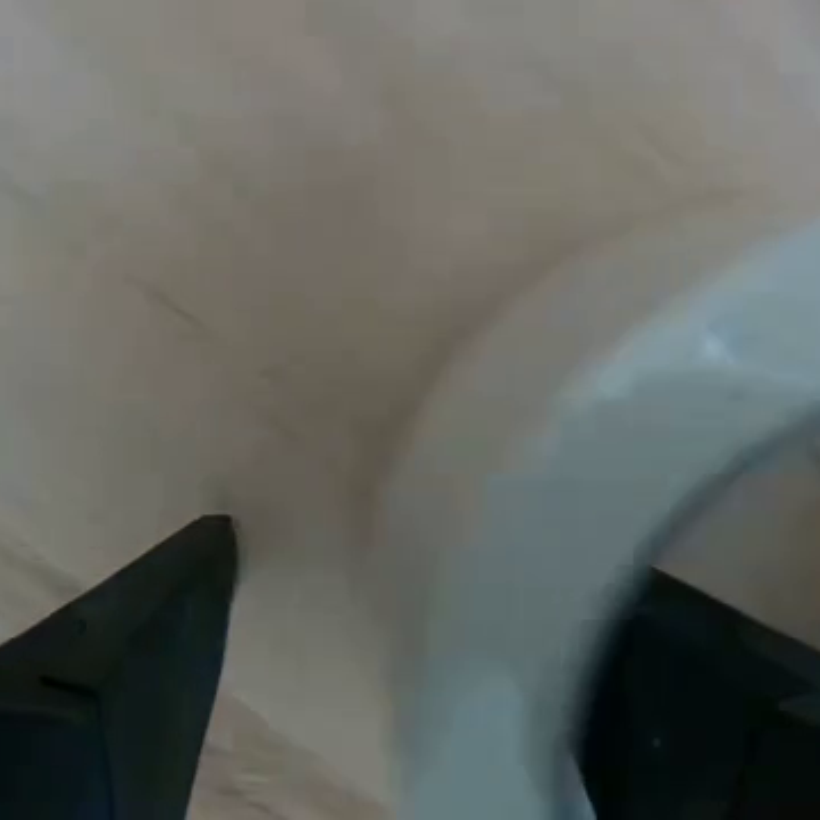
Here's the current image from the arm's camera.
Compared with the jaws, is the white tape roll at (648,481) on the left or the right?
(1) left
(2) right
(2)
